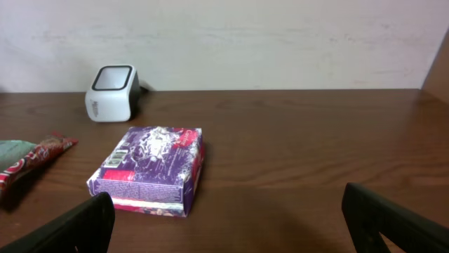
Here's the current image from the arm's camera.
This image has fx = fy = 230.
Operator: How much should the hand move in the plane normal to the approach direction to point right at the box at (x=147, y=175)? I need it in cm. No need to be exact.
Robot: Left: 9 cm and down: 9 cm.
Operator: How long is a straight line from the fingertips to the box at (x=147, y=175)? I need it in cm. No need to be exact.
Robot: 19 cm.
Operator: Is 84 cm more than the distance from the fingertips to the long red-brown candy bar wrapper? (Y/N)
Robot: Y.
